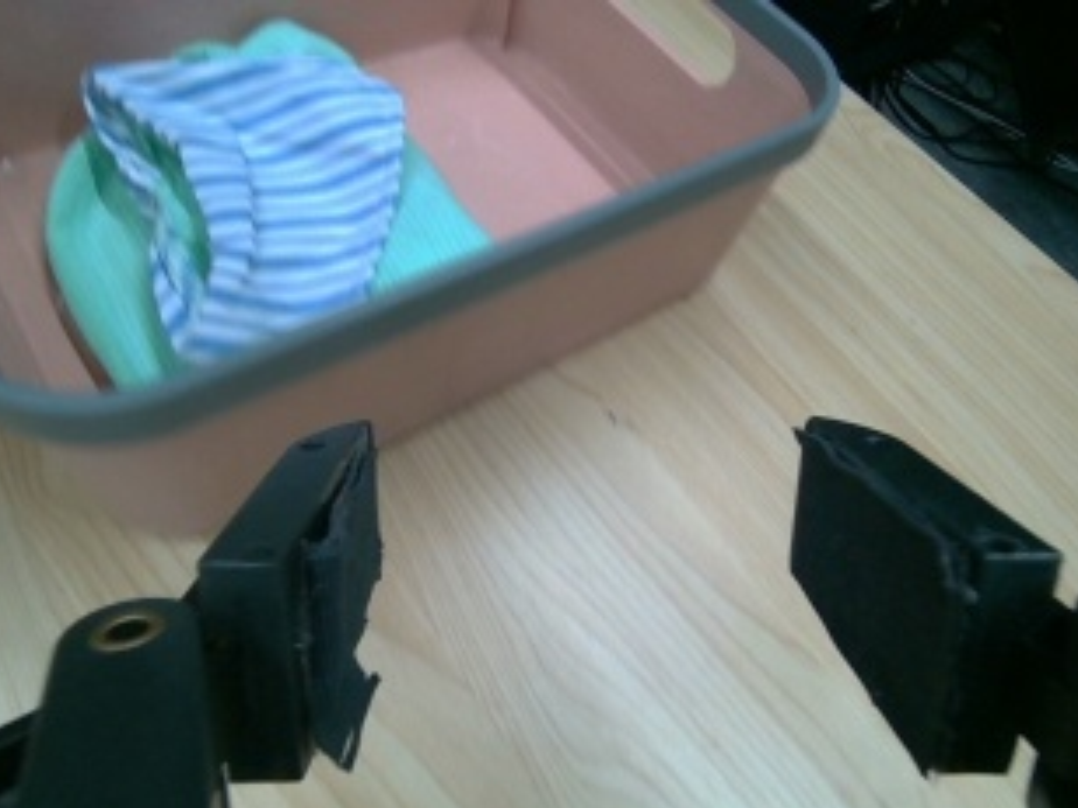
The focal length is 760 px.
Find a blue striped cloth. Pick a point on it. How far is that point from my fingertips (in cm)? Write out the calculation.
Where the fingertips would meet: pixel (583, 463), depth: about 11.2 cm
Blue striped cloth: pixel (253, 145), depth: about 26.9 cm
Forward = object depth - fingertip depth = 26.9 - 11.2 = 15.7 cm
Right of the fingertips: about -10.4 cm
Down from the fingertips: about -10.4 cm
Straight-line distance = sqrt(forward^2 + right^2 + down^2) = sqrt(15.7^2 + (-10.4)^2 + (-10.4)^2) = 21.5 cm
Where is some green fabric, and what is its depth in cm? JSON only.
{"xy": [96, 222], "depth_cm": 27.1}
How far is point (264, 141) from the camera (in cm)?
27.0
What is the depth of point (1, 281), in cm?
25.8
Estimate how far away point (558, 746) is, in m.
0.214
